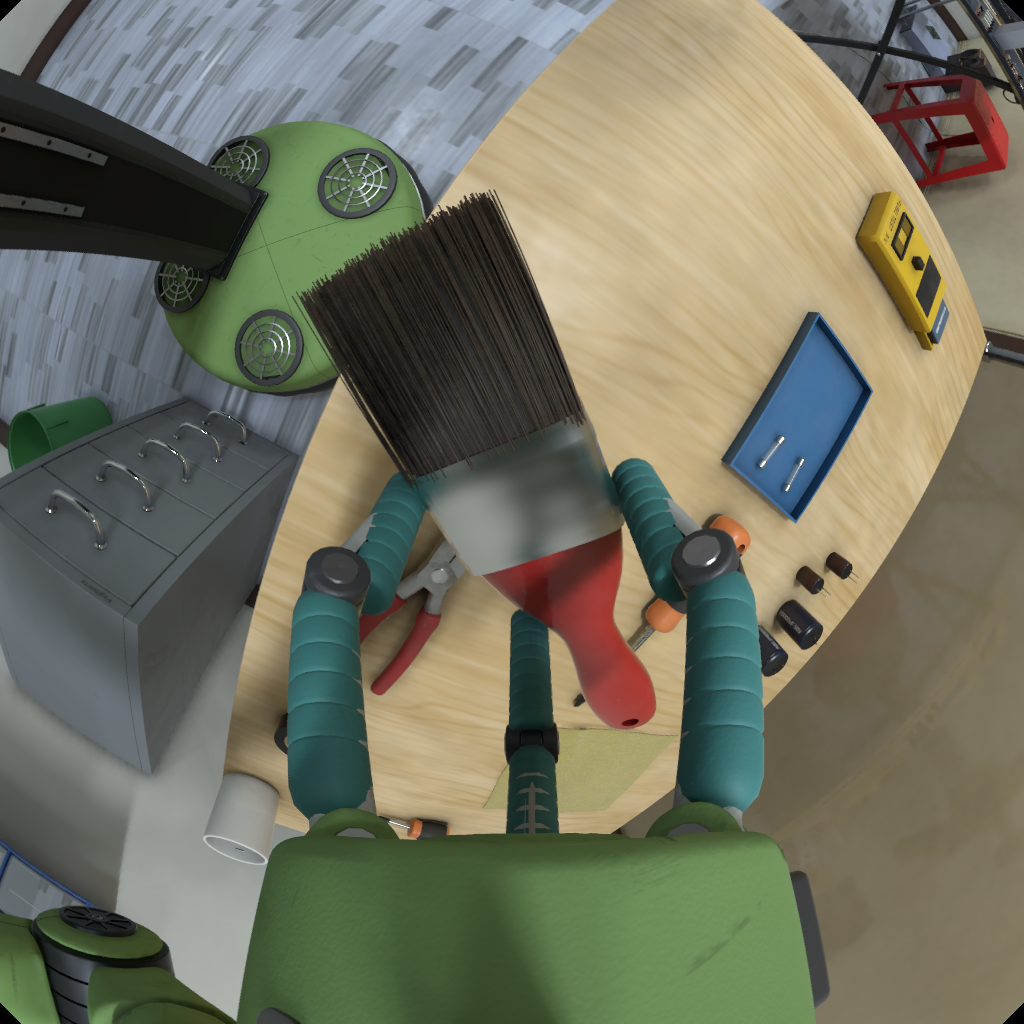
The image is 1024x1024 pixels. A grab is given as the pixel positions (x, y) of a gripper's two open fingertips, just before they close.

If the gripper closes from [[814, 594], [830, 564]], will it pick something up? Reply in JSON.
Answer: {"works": false, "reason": "misses"}

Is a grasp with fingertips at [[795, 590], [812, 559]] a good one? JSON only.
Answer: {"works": true}

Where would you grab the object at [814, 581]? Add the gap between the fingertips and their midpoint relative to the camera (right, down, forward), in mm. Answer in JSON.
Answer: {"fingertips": [[797, 590], [813, 560]], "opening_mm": 34, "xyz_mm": [279, 60, 338]}

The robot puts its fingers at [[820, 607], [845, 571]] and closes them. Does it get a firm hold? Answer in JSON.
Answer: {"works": false, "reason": "misses"}

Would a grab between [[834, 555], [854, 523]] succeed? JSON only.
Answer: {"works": false, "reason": "finger_hits_object"}

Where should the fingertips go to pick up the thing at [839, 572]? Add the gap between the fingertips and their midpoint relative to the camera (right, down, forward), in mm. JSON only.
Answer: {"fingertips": [[824, 577], [844, 545]], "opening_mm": 39, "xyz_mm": [320, 49, 339]}

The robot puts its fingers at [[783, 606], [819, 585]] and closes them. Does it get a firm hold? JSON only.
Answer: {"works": false, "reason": "slips"}

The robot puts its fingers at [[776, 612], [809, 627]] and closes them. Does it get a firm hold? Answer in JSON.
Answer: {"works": true}

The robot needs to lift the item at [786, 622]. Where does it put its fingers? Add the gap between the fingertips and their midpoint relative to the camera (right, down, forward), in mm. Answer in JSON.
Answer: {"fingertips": [[780, 640], [805, 597]], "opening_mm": 51, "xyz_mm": [275, 105, 346]}

